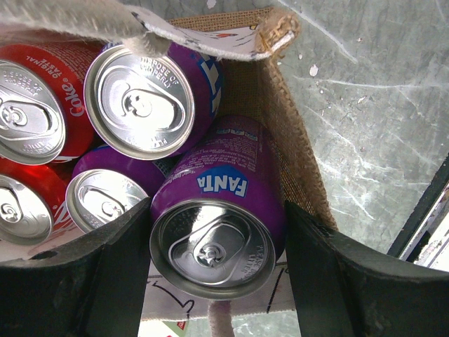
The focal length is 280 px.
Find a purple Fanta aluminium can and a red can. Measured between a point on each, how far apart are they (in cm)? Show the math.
Purple Fanta aluminium can: at (217, 240), depth ≈ 11.2 cm
Red can: at (45, 128), depth ≈ 13.6 cm
Gap in the image plane ≈ 10.0 cm
Depth gap = 13.6 - 11.2 = 2.4 cm
Total distance = √(gap in the image plane² + depth gap²) = √(10.0² + 2.4²) = 10.3 cm
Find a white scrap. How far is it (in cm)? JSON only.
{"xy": [313, 69], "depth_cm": 21.7}
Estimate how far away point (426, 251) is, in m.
0.285
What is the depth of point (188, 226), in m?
0.110
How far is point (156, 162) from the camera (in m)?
0.152
